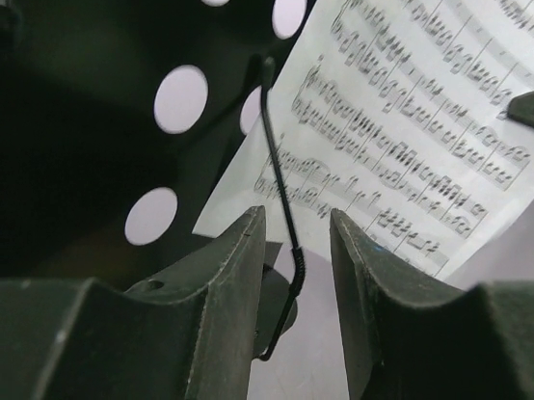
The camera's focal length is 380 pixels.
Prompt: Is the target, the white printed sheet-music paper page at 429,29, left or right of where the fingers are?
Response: Right

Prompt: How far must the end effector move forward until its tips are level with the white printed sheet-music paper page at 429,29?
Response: 4.5 inches

